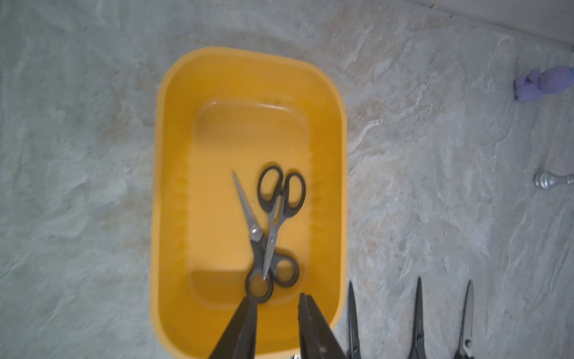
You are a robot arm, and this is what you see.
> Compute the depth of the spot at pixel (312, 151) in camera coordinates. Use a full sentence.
The picture puts the spot at pixel (312, 151) at a depth of 241 millimetres.
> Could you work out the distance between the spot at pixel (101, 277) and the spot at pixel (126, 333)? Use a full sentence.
The spot at pixel (126, 333) lies at a distance from the spot at pixel (101, 277) of about 58 millimetres.
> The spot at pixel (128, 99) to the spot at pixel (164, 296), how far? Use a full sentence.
The direct distance between the spot at pixel (128, 99) and the spot at pixel (164, 296) works out to 183 millimetres.
